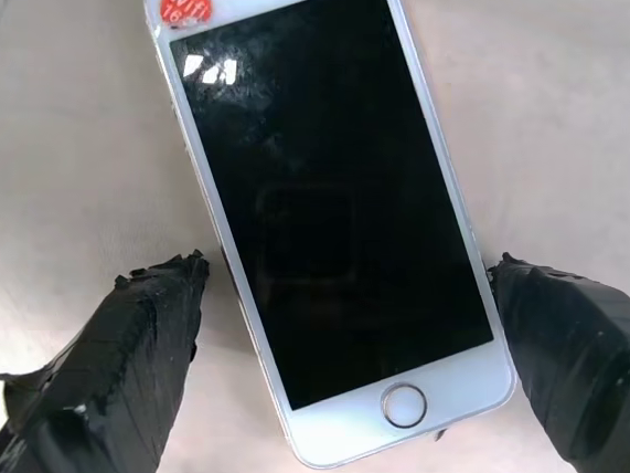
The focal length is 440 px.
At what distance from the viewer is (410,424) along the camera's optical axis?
0.095m

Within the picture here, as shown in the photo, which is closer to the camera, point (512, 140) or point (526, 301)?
point (526, 301)

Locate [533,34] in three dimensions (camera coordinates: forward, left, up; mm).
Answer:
(108, -54, 49)

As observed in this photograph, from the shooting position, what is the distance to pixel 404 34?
3.83 inches

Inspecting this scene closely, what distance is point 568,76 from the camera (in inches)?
4.28

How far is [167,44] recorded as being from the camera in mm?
91

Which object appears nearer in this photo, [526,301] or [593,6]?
[526,301]

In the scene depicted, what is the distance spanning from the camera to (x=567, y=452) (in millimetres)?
73

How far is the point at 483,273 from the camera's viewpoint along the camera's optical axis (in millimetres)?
100

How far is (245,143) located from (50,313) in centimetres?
6.1

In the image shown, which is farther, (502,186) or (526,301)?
(502,186)

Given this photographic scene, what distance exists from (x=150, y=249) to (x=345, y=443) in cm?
6.2

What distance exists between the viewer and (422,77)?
102mm

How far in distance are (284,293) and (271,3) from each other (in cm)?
6.3

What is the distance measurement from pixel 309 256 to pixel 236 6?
2.21 inches

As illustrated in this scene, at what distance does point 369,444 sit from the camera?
0.095 metres

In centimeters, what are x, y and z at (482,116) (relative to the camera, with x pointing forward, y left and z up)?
(10.7, -4.1, 2.9)

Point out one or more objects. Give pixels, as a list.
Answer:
- white smartphone [332, 210]
